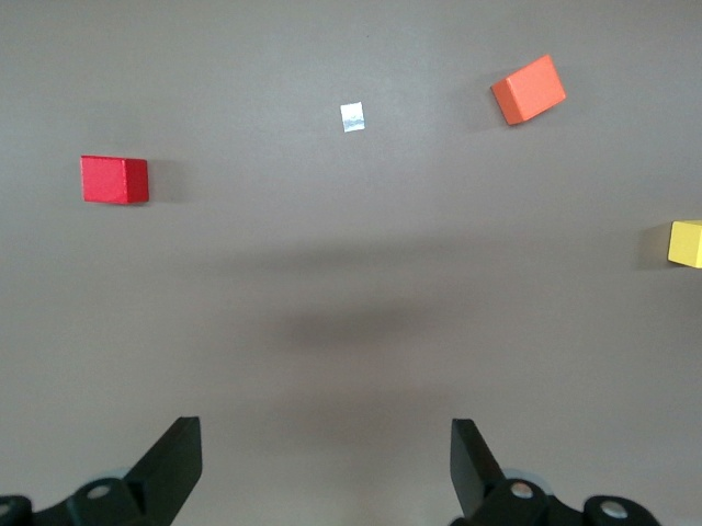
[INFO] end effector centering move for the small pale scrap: right: 0.8 centimetres; up: 20.6 centimetres
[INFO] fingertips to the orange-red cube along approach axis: 29.7 centimetres
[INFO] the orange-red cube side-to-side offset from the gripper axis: right: 19.2 centimetres
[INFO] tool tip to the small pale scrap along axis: 34.3 centimetres
